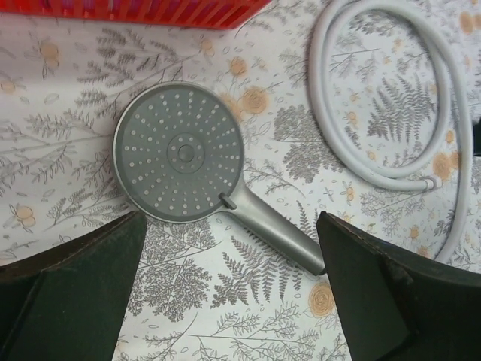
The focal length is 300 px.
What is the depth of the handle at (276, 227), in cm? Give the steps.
Physical size ≈ 3.1 cm
Endpoints: (265, 241), (285, 219)
Size in pixels = √((285 - 265)² + (241 - 219)²) = 30 px
Depth = focal length × physical size / size in pixels = 300 × 3.1 / 30 = 31.0 cm
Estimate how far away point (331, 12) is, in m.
0.350
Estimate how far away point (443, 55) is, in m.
0.448
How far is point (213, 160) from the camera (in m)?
0.257
